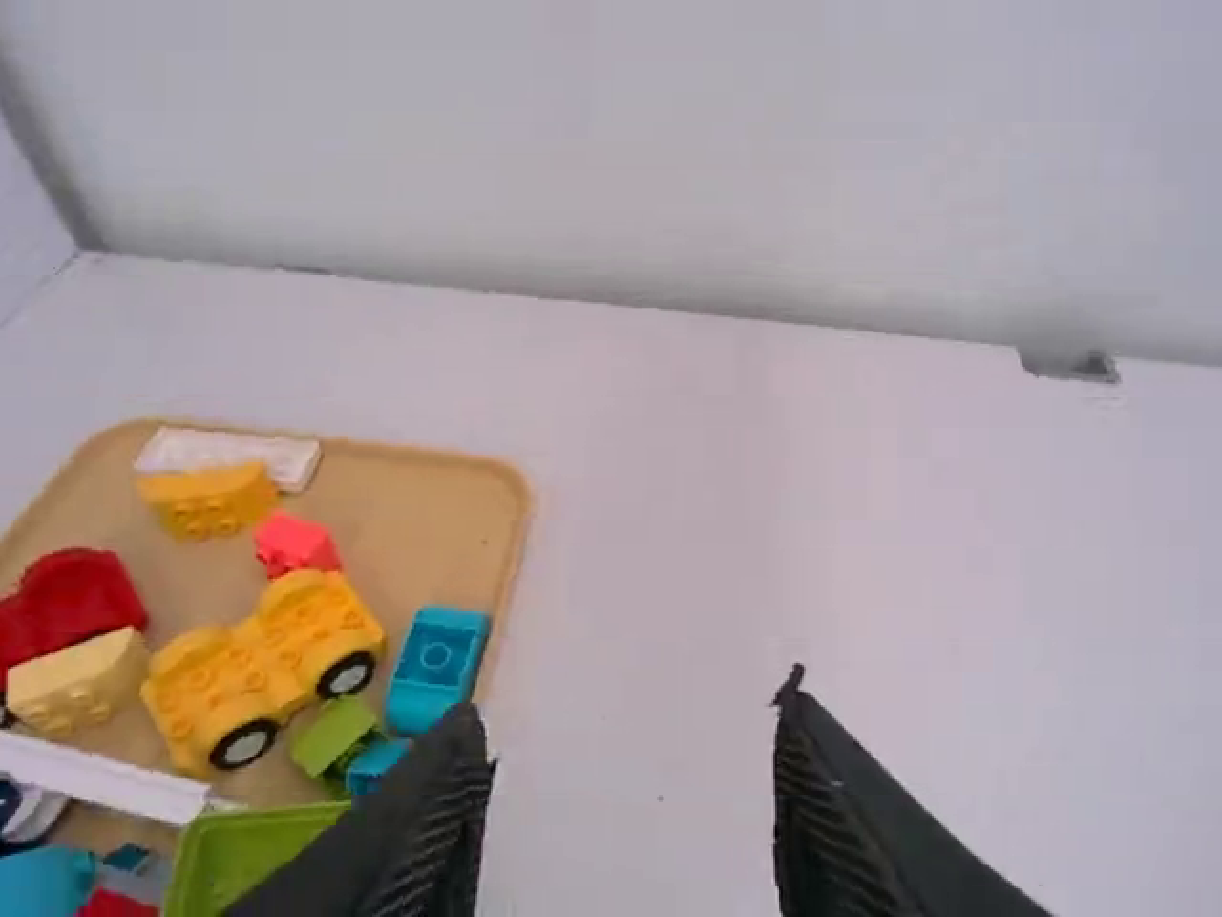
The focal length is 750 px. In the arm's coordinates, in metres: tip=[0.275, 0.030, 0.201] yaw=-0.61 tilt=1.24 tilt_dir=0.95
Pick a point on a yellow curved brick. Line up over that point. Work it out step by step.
Yellow curved brick: pixel (209, 501)
Going straight down, the gripper lands: below the picture
Error right in the picture ≈ -0.214 m
Error up in the picture ≈ 0.219 m
Picture right, in the arm's axes = (cos(yaw), sin(yaw)) = (cos(-0.61), sin(-0.61)) = (0.820, -0.573)
Picture up, in the arm's axes = (-sin(yaw), cos(yaw)) = (0.573, 0.820)
Move = error right × picture right + error up × picture up = -0.214 × (0.820, -0.573) + 0.219 × (0.573, 0.820) = (-0.050, 0.302) m
Goal = tip + move = (0.275, 0.030) + (-0.050, 0.302) = (0.225, 0.332) m
Length of the move = √((-0.050)² + 0.302²) = 0.306 m
Lined up already (within 0.02 m)? 0.306 ≥ 0.02, so no
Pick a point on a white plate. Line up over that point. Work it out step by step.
White plate: pixel (228, 453)
Going straight down, the gripper lands: below the picture
Error right in the picture ≈ -0.226 m
Error up in the picture ≈ 0.267 m
Picture right, in the arm's axes = (cos(yaw), sin(yaw)) = (cos(-0.61), sin(-0.61)) = (0.820, -0.573)
Picture up, in the arm's axes = (-sin(yaw), cos(yaw)) = (0.573, 0.820)
Move = error right × picture right + error up × picture up = -0.226 × (0.820, -0.573) + 0.267 × (0.573, 0.820) = (-0.032, 0.348) m
Goal = tip + move = (0.275, 0.030) + (-0.032, 0.348) = (0.243, 0.378) m
Length of the move = √((-0.032)² + 0.348²) = 0.349 m
Lined up already (within 0.02 m)? 0.349 ≥ 0.02, so no
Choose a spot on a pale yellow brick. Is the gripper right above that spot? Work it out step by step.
Pale yellow brick: pixel (75, 684)
Going straight down, the gripper lands: below the picture
Error right in the picture ≈ -0.232 m
Error up in the picture ≈ 0.116 m
Picture right, in the arm's axes = (cos(yaw), sin(yaw)) = (cos(-0.61), sin(-0.61)) = (0.820, -0.573)
Picture up, in the arm's axes = (-sin(yaw), cos(yaw)) = (0.573, 0.820)
Move = error right × picture right + error up × picture up = -0.232 × (0.820, -0.573) + 0.116 × (0.573, 0.820) = (-0.124, 0.228) m
Goal = tip + move = (0.275, 0.030) + (-0.124, 0.228) = (0.151, 0.258) m
Length of the move = √((-0.124)² + 0.228²) = 0.260 m
Lined up (within 0.02 m)? 0.260 ≥ 0.02, so no
